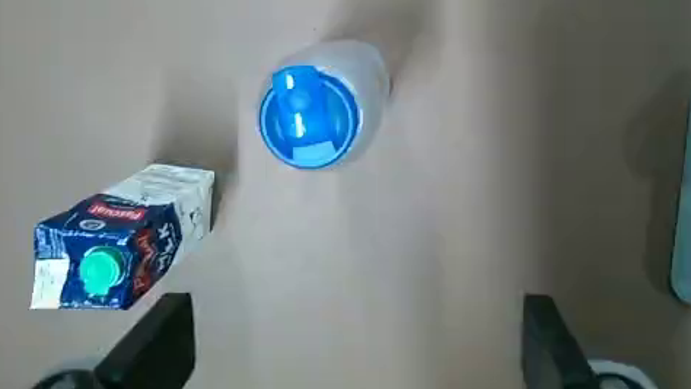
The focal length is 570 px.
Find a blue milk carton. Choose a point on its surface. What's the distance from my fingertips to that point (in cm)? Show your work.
Where the fingertips would meet: at (361, 303), depth ≈ 15.6 cm
Blue milk carton: at (102, 251), depth ≈ 43.0 cm
Ahead = object depth − fingertip depth = 43.0 − 15.6 = 27.4 cm
Right of the fingertips ≈ -21.3 cm
Down from the fingertips ≈ 5.0 cm
Straight-line distance = √(ahead² + right² + down²) = √(27.4² + (-21.3)² + 5.0²) = 35.1 cm
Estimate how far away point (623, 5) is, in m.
0.575
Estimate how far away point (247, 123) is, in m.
0.605
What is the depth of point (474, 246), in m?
0.622
